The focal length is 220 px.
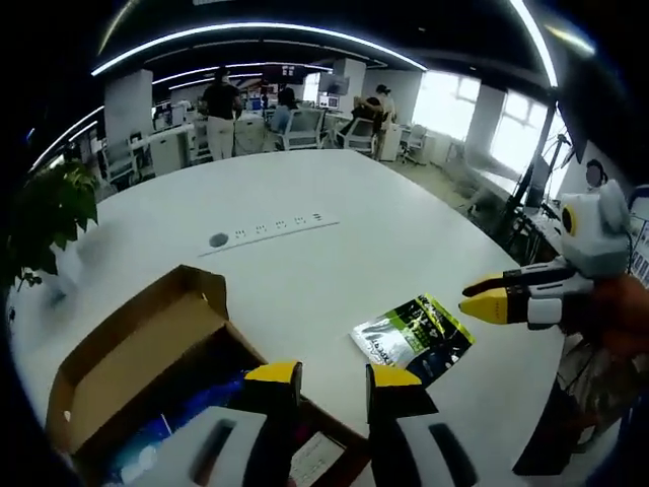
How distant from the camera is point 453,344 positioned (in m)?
0.265

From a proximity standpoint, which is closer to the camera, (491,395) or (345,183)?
(491,395)

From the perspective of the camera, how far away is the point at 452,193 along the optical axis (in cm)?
273.6

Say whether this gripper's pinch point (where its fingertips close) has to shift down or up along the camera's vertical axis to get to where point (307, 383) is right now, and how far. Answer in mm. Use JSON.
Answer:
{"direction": "down", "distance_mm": 83}

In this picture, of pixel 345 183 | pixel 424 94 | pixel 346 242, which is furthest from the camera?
pixel 424 94

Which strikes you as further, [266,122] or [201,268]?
[266,122]

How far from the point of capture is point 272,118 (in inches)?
76.50

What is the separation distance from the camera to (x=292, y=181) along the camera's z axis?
23.26 inches

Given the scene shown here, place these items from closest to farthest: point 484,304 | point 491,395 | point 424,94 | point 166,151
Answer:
point 484,304 → point 491,395 → point 166,151 → point 424,94

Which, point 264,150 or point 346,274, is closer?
point 346,274

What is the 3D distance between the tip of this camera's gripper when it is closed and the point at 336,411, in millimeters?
129

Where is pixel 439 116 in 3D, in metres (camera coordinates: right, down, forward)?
(2.138, -3.009, 3.185)

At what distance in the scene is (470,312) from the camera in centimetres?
15.8

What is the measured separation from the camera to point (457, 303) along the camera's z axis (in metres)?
0.326

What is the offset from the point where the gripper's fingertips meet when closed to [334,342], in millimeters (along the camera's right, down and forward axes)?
(2, 48, 132)

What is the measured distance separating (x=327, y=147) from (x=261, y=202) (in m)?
2.527

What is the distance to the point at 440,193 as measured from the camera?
2.619m

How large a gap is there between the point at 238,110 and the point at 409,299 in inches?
110.45

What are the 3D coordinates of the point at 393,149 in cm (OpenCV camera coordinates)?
(103.4, -198.8, 323.4)

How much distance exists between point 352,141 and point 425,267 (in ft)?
7.948

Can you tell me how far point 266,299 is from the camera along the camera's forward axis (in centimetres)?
28.8

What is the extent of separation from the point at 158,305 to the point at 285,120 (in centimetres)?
232.2

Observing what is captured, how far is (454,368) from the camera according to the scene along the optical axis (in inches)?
9.35

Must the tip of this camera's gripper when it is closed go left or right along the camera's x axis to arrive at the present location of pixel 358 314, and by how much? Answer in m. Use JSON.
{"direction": "right", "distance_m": 0.036}

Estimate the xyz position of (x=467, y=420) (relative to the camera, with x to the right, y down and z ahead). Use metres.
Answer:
(0.173, 0.203, 0.180)

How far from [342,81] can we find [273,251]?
11.316 feet

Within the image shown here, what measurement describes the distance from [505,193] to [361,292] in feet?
5.959
